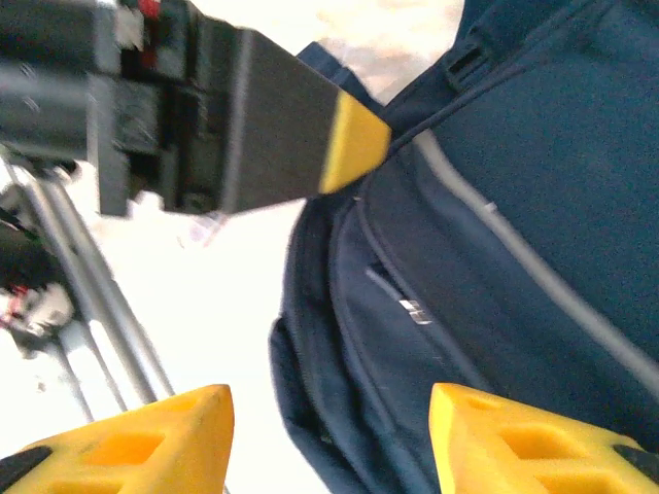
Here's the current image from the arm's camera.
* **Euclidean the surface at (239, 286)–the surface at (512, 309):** 209 millimetres
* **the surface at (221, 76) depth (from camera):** 124 millimetres
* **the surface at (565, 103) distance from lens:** 191 millimetres
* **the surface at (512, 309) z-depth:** 175 millimetres
